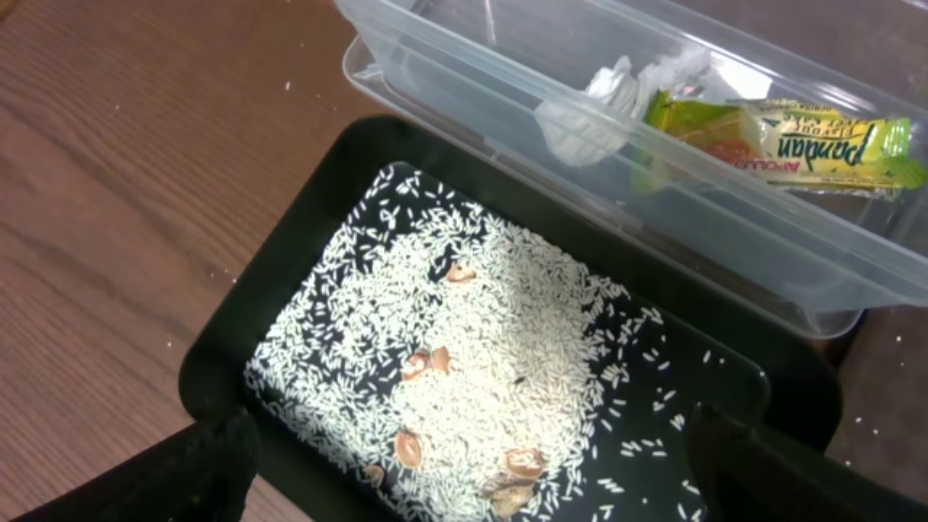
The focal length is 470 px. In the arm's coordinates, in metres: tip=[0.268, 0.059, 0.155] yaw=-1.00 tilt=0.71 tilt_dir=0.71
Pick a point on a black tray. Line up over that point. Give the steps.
Black tray: at (382, 139)
Spot straight below the gripper: (498, 399)
Error right in the image ≈ -0.066 m
Error up in the image ≈ 0.145 m
Image right, in the arm's axes = (cos(yaw), sin(yaw)) = (cos(-1.00), sin(-1.00)) = (0.540, -0.841)
Image up, in the arm's axes = (-sin(yaw), cos(yaw)) = (0.841, 0.540)
Move = error right * image right + error up * image up = -0.066 * (0.540, -0.841) + 0.145 * (0.841, 0.540) = (0.086, 0.134) m
Goal = tip + move = (0.268, 0.059) + (0.086, 0.134) = (0.354, 0.193) m
Distance to move = sqrt(0.086^2 + 0.134^2) = 0.159 m
Lined up to begin with (within 0.02 m)? 0.159 >= 0.02, so no
